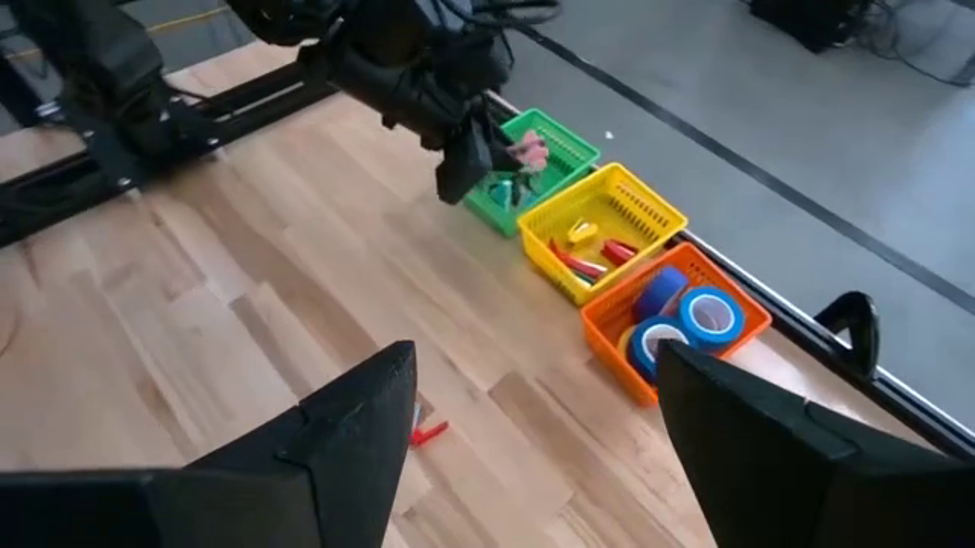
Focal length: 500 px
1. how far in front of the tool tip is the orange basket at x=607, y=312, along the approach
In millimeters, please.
349
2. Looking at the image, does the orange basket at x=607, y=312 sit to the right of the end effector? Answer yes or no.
Yes
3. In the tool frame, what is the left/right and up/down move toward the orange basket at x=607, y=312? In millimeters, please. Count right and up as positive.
[97, -151]
